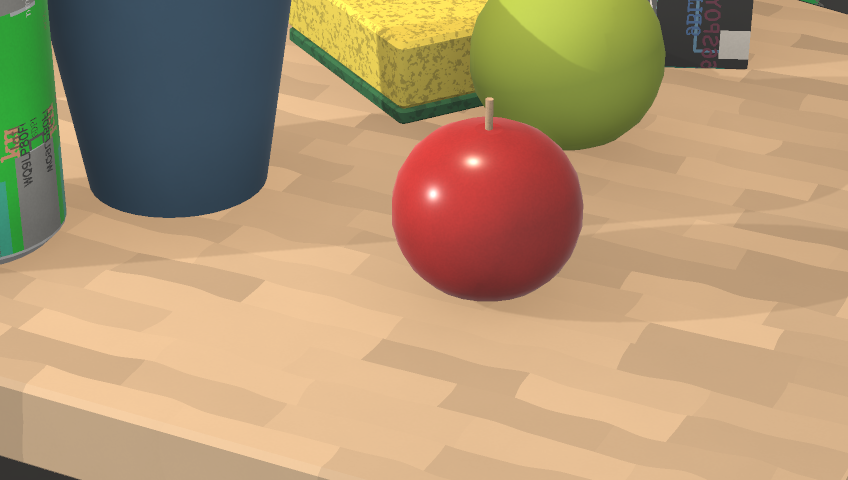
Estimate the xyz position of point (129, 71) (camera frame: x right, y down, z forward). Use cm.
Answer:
(-9.7, -5.6, 65.2)

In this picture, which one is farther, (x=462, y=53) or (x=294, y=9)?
(x=294, y=9)

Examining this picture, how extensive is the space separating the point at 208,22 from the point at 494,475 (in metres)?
0.19

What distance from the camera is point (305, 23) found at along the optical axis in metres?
0.81

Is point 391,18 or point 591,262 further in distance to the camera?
point 391,18

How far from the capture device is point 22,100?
63.4cm

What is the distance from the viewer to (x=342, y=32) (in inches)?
30.73

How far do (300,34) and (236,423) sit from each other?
283mm

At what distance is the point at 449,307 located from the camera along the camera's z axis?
633 mm

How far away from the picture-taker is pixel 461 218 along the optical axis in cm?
60.3

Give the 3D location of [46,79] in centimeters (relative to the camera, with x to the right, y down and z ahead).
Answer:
(-12.3, -5.2, 64.5)

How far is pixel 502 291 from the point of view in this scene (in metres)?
0.62

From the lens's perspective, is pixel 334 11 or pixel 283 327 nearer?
pixel 283 327

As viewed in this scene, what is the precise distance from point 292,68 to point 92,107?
0.488 feet

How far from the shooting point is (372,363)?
0.60 metres

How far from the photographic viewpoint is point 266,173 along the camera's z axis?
709 millimetres

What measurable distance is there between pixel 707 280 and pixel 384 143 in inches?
5.91
